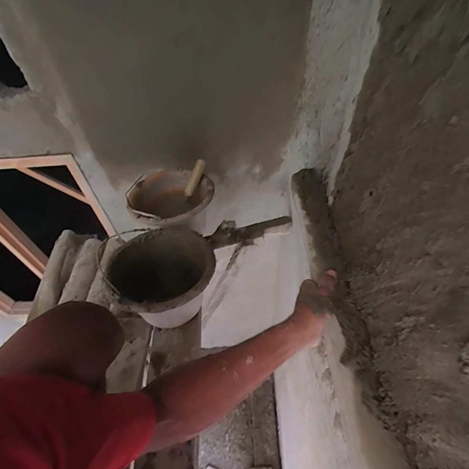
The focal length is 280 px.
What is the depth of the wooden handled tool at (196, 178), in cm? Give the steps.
Edges: (203, 159), (186, 197)
Real size across the view ~ 12.8 cm
Size in the image = sqrt((203 - 186)**2 + (197 - 159)**2) = 42 px
Depth = focal length * real size / size in the image = 280 * 12.8 / 42 = 85.3 cm
